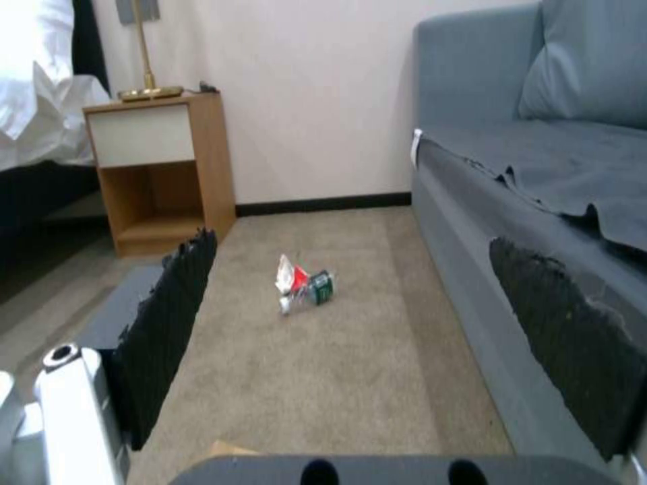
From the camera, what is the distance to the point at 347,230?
1.35 meters

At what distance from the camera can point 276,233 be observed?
1384 mm

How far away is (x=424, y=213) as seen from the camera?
107.1 centimetres

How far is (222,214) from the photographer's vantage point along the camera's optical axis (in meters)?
1.40

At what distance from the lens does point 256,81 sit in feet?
4.71

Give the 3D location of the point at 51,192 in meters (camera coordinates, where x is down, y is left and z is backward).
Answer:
(-0.140, 0.952, -1.137)

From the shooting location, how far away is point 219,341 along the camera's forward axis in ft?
2.78

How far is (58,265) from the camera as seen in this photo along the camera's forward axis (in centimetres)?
130.0

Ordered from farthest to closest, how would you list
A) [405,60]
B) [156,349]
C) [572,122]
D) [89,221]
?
[89,221]
[405,60]
[572,122]
[156,349]

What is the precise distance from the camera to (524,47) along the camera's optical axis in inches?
45.72

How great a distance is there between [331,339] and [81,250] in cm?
123.1

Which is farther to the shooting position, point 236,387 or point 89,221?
point 89,221

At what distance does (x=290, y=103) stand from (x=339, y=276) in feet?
2.29

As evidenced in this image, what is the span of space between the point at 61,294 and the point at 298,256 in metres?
0.80

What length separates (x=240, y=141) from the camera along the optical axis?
1506mm

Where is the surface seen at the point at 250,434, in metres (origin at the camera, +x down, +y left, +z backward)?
(0.269, 0.140, -0.622)

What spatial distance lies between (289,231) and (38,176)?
87.2cm

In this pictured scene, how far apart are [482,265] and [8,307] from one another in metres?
1.39

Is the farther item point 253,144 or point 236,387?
point 253,144

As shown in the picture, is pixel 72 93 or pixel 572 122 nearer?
pixel 572 122

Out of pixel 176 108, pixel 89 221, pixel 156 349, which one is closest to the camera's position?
pixel 156 349

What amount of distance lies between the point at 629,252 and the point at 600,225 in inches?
1.39

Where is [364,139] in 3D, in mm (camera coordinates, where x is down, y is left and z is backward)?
(-355, -183, -1469)
